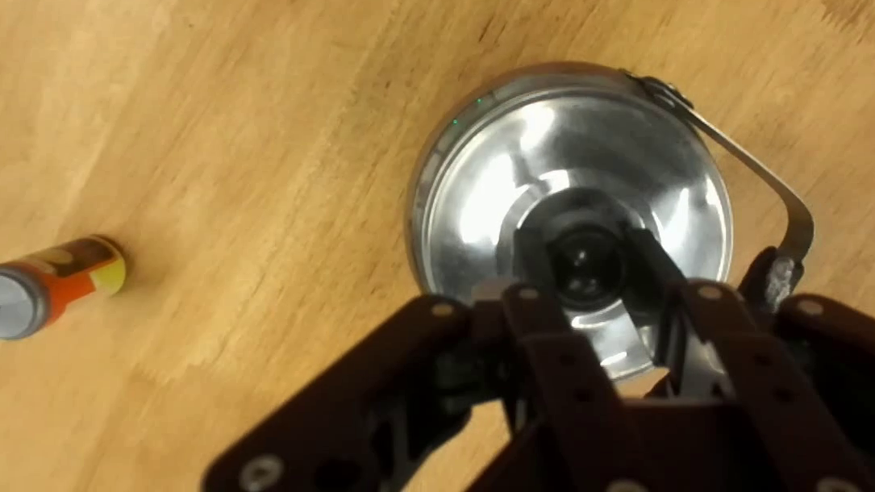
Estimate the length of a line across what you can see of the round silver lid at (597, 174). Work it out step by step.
Actual size ≈ 9.4 cm
Edge pixels: (412, 191), (714, 164)
Size in pixels = sqrt((714 - 412)^2 + (191 - 164)^2) = 303 px
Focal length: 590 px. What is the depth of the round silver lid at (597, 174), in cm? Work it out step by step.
Depth = focal length * actual size / size in pixels = 590 * 9.4 / 303 = 18.3 cm
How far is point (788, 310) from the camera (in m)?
0.124
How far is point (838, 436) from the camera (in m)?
0.077
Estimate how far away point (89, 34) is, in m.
0.248
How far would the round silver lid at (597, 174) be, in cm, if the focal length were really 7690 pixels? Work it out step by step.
Depth = focal length * actual size / size in pixels = 7690 * 9.4 / 303 = 238.6 cm
